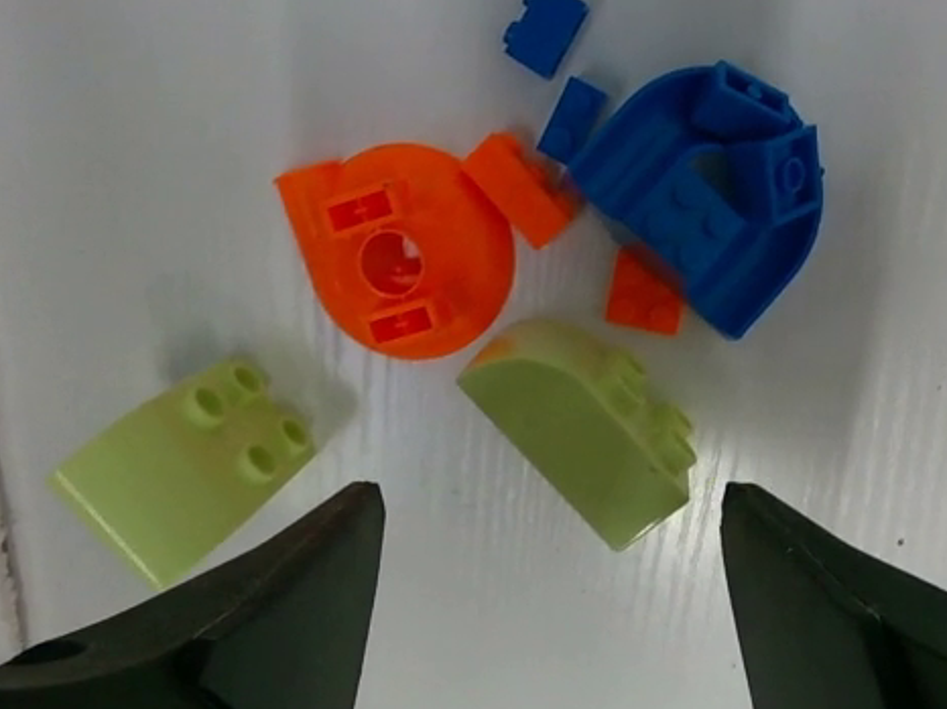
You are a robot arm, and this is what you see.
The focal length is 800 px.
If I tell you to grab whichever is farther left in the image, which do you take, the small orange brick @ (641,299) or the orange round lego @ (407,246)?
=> the orange round lego
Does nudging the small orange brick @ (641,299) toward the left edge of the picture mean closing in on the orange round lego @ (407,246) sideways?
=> yes
